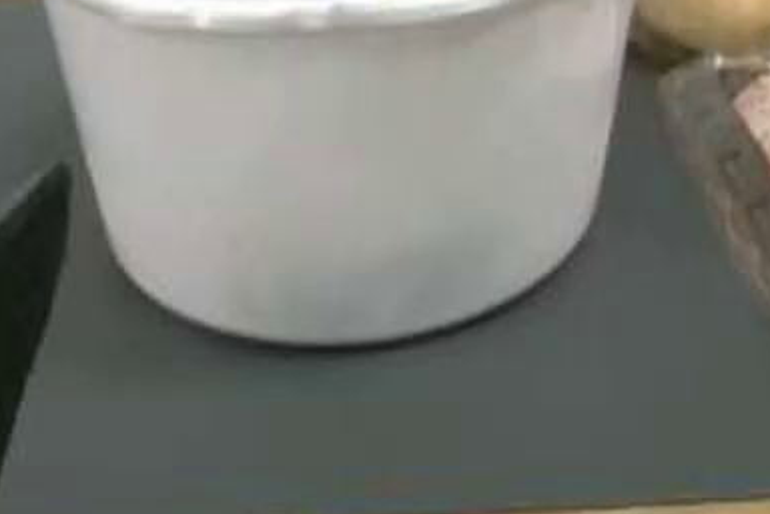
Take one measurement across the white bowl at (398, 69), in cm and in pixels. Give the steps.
Actual size ≈ 17.1 cm
Edge pixels: (77, 118), (624, 35)
Apparent size = √((624 − 77)² + (118 − 35)²) = 553 px
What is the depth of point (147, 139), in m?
0.279
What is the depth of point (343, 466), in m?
0.266
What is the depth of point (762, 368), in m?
0.286
